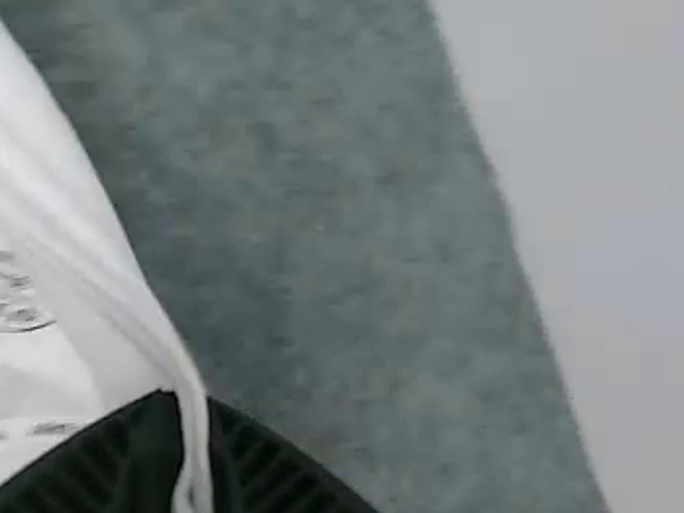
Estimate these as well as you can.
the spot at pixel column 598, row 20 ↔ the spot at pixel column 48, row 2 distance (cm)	18.3
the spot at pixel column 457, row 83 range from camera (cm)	35.9
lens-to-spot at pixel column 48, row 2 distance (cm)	25.0
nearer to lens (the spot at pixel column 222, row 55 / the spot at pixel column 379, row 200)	spot at pixel column 222, row 55
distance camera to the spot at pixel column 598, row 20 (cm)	31.5
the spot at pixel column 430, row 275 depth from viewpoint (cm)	35.5
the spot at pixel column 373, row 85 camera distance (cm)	33.1
